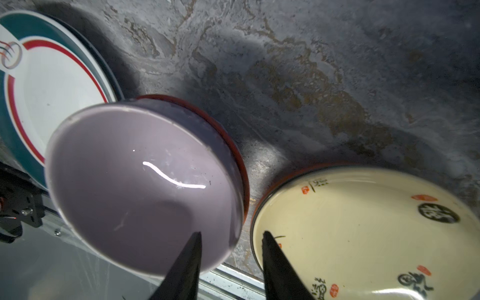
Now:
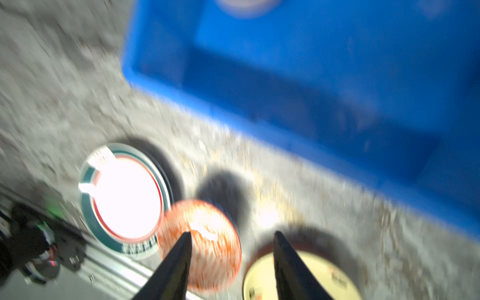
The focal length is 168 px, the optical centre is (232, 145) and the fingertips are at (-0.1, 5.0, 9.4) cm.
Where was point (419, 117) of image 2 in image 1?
out of view
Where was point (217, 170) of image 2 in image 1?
[196, 39]
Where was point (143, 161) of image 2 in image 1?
[64, 44]
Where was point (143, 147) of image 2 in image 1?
[65, 19]
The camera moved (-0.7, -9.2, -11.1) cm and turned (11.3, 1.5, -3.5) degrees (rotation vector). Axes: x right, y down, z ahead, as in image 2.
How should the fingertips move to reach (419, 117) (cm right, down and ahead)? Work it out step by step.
In image 1: out of view, so can't triangulate
Estimated depth: about 19.6 cm
Right of the camera: about 22.0 cm
Down from the camera: about -3.0 cm
Offset = (right, down, depth) - fingertips = (22.0, -3.0, 19.6) - (-0.1, 5.0, 9.4) = (22.1, -8.0, 10.2) cm
Between the fingers? no
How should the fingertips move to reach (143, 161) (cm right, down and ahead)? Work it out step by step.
In image 1: (64, 44)
Lens distortion: small
Without the rotation = (64, 44) rotated by (-11.3, -1.5, 3.5) degrees = (77, 74)
Disparity in y = 74 - 161 = -87 px
Pixels from centre = 74 - 145 = -71 px
Depth = (focal length * move down - pixels from centre * move ahead) / disparity = (168 * (-9.2) - (-71) * (-11.1)) / (-87) = (-1545.6 - 788.1) / (-87) = -2333.7 / (-87) = 26.8 cm
Right of the camera: about -14.0 cm
Down from the camera: about 2.4 cm
Offset = (right, down, depth) - fingertips = (-14.0, 2.4, 26.8) - (-0.1, 5.0, 9.4) = (-13.9, -2.6, 17.4) cm
Between the fingers? no
